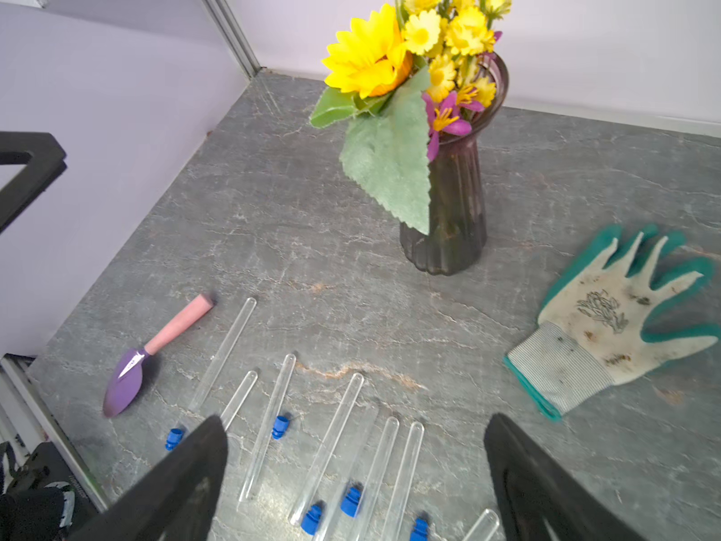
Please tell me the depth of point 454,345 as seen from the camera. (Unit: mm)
350mm
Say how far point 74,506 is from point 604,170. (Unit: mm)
779mm
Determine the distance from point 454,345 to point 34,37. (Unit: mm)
692mm
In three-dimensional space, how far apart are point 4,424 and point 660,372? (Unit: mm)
866mm
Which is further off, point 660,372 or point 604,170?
point 604,170
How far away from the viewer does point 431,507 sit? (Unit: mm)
298mm
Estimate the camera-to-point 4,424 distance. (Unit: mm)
466mm
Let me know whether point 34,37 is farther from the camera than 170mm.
yes
